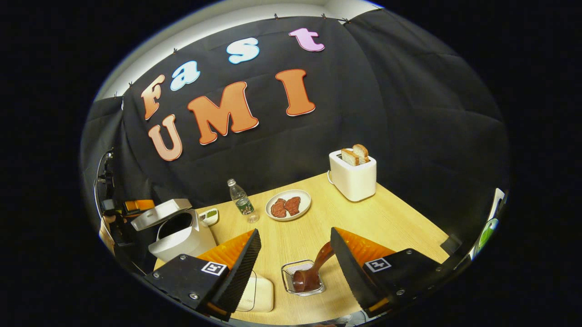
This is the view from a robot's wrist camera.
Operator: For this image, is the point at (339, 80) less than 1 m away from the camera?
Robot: Yep.
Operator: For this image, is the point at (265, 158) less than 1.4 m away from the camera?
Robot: Yep.
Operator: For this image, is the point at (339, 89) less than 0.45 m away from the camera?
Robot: Nope.
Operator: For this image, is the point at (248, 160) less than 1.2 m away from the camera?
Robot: Yep.
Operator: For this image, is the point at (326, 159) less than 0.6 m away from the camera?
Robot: Nope.
